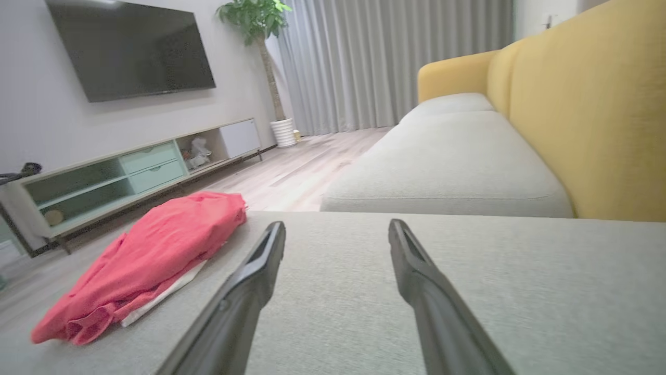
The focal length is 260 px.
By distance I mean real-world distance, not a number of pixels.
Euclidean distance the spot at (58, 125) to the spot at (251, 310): 2.53 m.
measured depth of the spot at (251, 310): 0.07 m.
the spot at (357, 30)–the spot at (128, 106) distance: 2.81 m.
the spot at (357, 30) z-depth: 3.34 m.
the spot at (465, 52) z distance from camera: 2.99 m.
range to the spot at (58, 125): 1.67 m.
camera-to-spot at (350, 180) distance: 0.70 m.
